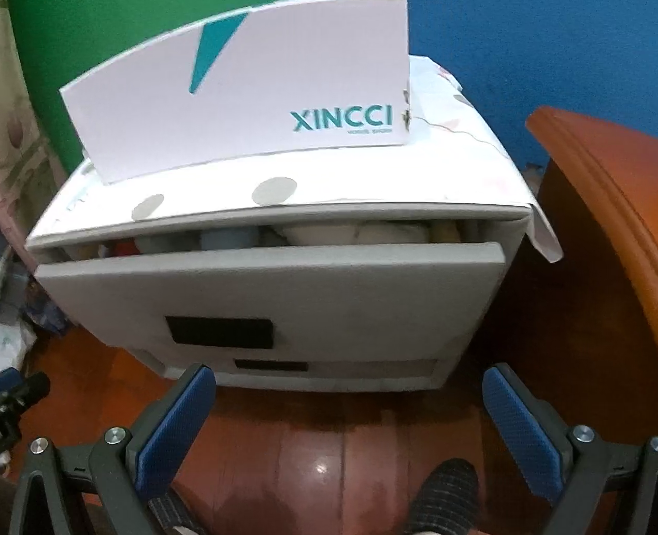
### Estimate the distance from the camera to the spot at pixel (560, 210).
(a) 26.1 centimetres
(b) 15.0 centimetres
(a) 26.1 centimetres

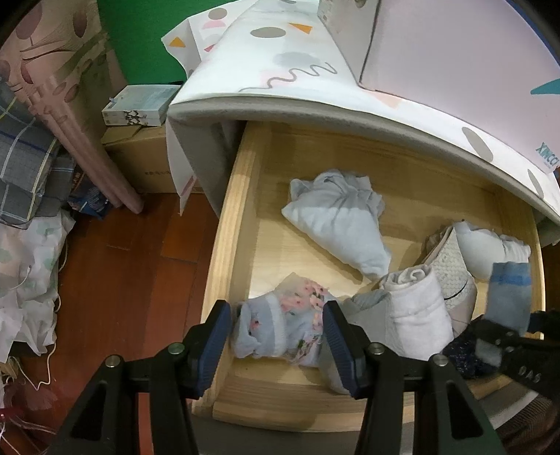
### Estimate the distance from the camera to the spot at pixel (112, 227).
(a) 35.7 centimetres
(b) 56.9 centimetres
(b) 56.9 centimetres

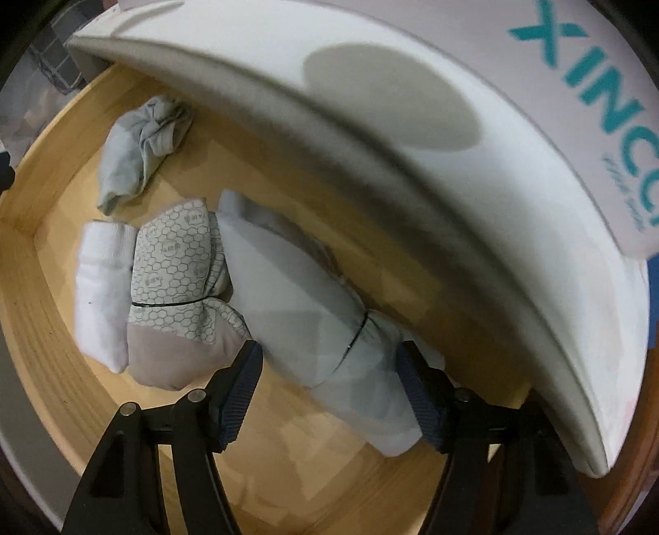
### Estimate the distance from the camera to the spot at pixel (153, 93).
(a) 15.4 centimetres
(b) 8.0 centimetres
(a) 15.4 centimetres

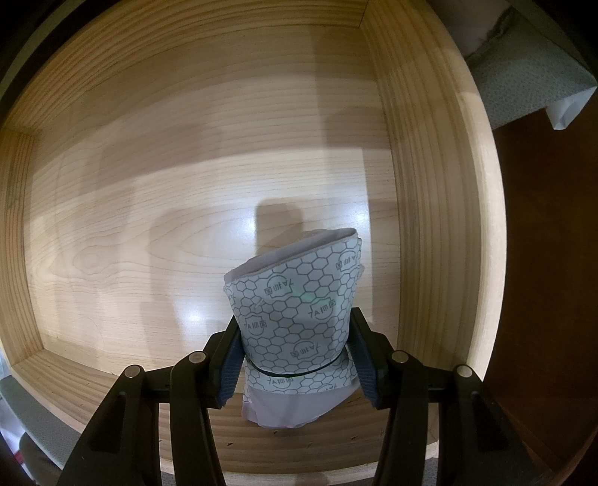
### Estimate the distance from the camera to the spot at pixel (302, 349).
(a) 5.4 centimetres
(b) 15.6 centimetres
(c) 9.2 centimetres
(c) 9.2 centimetres

